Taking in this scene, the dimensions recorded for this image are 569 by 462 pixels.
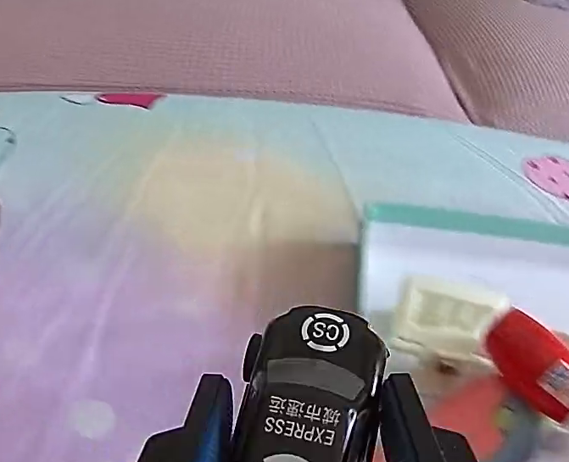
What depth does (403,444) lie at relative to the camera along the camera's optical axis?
0.291ft

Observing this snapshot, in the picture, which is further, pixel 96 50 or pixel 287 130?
pixel 96 50

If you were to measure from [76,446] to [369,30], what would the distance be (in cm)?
49.5

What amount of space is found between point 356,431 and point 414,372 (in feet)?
0.427

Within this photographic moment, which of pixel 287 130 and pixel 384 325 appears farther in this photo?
pixel 287 130

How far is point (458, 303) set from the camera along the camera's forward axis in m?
0.229

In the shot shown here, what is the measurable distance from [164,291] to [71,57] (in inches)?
12.02

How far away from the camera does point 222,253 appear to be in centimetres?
27.8

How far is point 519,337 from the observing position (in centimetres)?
19.3

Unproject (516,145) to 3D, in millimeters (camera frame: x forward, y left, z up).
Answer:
(386, -185, 70)

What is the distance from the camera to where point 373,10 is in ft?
1.936

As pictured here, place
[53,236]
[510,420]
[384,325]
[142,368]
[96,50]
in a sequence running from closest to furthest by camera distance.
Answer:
[510,420] < [142,368] < [384,325] < [53,236] < [96,50]

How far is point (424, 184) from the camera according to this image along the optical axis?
0.333 m

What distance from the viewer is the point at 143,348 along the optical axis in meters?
0.234

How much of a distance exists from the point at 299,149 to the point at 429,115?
0.167m

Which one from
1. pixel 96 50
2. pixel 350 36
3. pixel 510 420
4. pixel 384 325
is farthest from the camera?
pixel 350 36

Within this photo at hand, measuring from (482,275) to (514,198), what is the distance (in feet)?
0.275

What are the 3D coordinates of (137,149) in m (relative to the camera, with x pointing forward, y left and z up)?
(0.334, 0.097, 0.054)

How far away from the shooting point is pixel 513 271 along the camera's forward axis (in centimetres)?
28.1

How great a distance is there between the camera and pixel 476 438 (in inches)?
7.21

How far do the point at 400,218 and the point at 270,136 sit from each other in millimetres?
124

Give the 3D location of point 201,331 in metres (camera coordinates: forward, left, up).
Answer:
(0.244, 0.040, -0.048)

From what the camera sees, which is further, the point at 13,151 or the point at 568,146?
the point at 568,146
